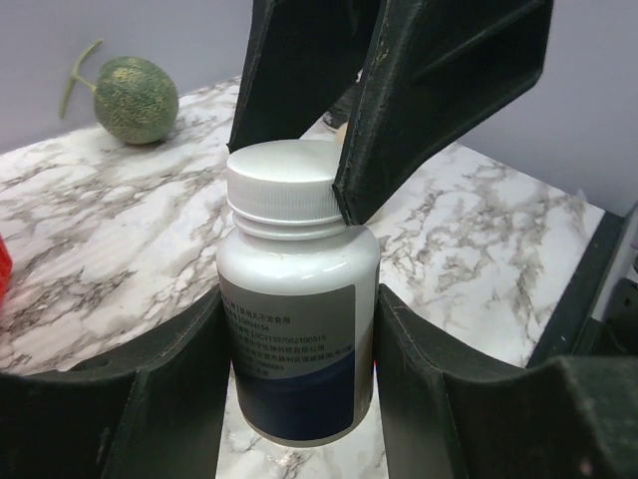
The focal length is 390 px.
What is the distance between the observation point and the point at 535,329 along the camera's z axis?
1.394ft

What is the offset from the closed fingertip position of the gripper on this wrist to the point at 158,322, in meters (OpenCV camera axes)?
(-0.158, 0.060, 0.240)

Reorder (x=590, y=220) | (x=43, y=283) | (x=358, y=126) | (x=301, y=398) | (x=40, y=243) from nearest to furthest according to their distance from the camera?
(x=358, y=126), (x=301, y=398), (x=43, y=283), (x=40, y=243), (x=590, y=220)

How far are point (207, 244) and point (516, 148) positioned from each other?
21.61 inches

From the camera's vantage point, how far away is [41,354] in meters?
0.354

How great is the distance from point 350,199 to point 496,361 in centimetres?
4.8

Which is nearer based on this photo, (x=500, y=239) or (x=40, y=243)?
(x=40, y=243)

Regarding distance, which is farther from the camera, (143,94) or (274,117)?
(143,94)

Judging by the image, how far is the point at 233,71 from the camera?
2.649ft

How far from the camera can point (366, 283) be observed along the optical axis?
109 millimetres

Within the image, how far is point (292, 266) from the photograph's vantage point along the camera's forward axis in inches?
3.91

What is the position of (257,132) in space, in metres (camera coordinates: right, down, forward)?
(-0.020, -0.035, 0.121)

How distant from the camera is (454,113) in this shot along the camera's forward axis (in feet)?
0.366

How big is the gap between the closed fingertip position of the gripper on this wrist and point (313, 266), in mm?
51

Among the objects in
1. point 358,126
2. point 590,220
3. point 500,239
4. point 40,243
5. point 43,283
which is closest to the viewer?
point 358,126

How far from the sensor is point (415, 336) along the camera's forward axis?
0.093m

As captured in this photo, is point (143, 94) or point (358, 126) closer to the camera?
point (358, 126)

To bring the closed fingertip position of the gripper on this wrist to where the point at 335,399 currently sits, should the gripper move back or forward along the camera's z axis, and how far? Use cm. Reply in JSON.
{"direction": "back", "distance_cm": 2.9}

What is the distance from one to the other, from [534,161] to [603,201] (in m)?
0.125

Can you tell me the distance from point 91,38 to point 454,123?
26.16 inches

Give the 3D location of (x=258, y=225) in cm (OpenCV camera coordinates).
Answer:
(-1.6, -0.5, 9.9)

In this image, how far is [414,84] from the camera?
95mm

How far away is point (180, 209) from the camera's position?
0.510 meters

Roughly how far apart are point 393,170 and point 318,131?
0.609m

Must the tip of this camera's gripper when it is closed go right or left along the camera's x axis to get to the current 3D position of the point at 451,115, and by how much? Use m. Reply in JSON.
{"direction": "right", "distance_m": 0.043}

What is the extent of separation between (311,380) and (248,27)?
0.829m

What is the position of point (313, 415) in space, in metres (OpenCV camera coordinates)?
(-0.003, 0.053, 0.120)
